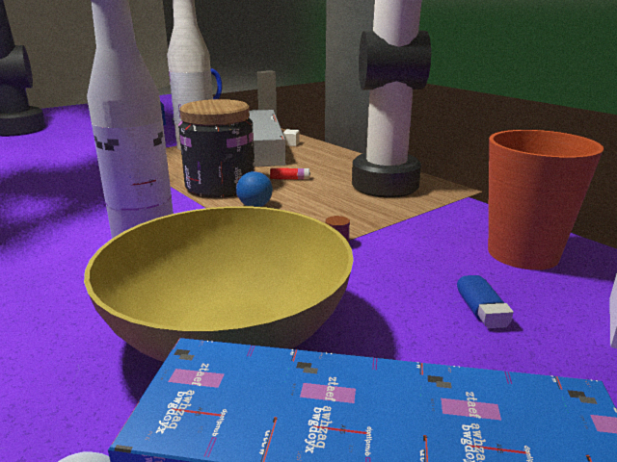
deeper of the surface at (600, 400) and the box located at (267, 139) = the box located at (267, 139)
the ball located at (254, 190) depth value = 552 mm
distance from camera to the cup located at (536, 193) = 413 mm
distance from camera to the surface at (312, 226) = 398 mm
